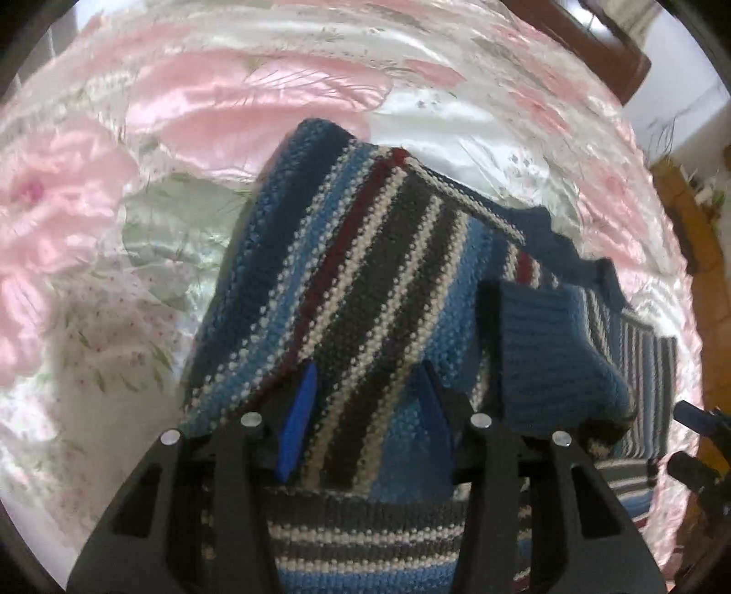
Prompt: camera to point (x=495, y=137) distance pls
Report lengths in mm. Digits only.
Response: 196

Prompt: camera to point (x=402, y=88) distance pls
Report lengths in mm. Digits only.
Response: 182

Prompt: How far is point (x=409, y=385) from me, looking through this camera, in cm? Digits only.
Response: 11.5

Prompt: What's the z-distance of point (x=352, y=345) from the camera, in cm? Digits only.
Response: 11.5

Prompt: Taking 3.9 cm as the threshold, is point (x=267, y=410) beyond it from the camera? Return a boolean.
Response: true

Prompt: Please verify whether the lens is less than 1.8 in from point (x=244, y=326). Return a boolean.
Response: false

